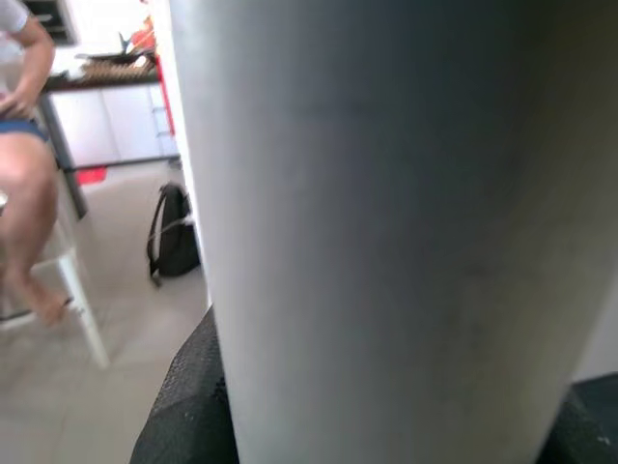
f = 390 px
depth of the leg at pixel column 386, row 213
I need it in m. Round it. 0.05
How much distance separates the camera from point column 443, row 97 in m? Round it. 0.05
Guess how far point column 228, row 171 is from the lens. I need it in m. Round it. 0.06
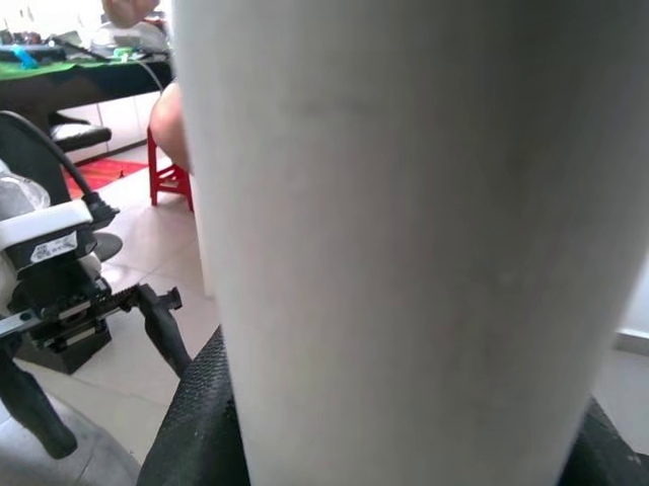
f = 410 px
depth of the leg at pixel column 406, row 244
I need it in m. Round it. 0.05
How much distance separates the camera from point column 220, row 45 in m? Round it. 0.05
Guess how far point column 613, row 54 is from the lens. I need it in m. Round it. 0.05
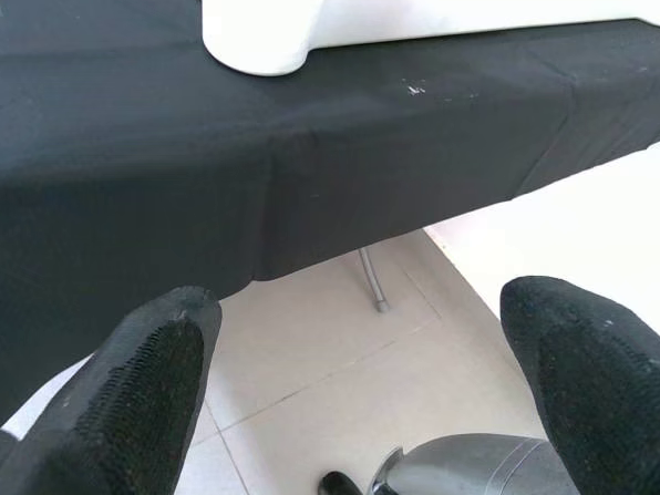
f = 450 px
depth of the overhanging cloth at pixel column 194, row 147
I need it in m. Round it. 0.22
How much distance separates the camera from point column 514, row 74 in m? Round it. 0.34
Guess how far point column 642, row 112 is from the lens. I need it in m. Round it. 0.46
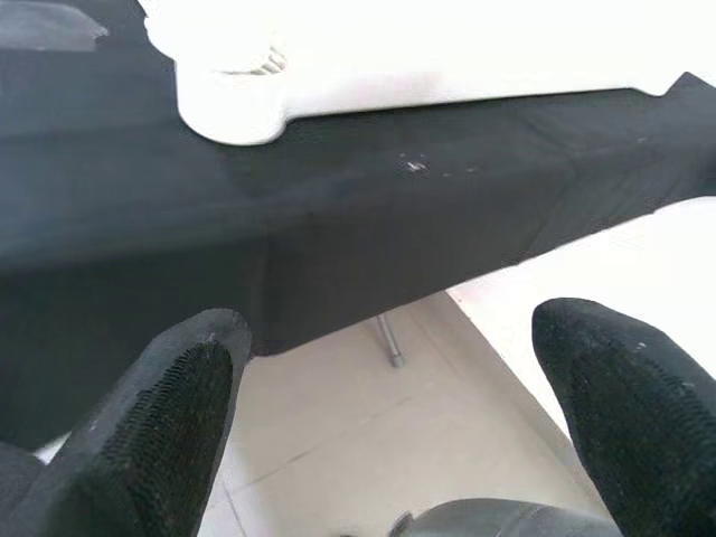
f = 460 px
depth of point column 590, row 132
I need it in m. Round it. 0.42
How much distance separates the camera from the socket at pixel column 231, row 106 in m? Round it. 0.24
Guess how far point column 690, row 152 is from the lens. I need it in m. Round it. 0.49
